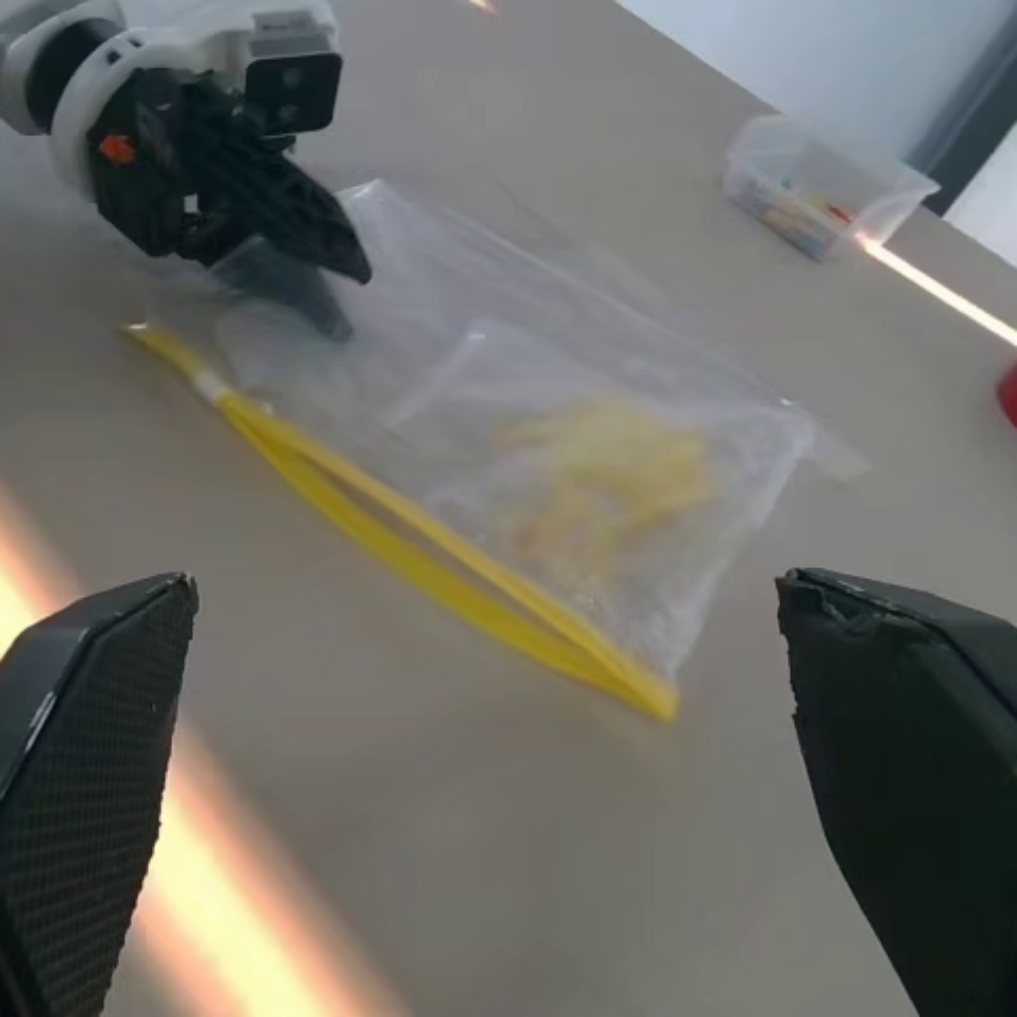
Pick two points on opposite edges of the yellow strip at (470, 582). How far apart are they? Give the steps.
Real size ≈ 17.4 cm
Opposite edges: (208, 400), (667, 719)
Size in pixels = √((667 − 208)² + (719 − 400)²) = 559 px
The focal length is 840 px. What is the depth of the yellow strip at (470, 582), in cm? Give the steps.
Distance from the camera = focal length × real size ÷ size in pixels = 840 × 17.4 ÷ 559 = 26.1 cm
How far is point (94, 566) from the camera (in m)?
0.225
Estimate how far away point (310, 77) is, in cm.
30.4
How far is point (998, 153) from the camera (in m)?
0.865
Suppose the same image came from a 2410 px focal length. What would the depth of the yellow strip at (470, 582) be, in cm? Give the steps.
Distance from the camera = focal length × real size ÷ size in pixels = 2410 × 17.4 ÷ 559 = 75.0 cm
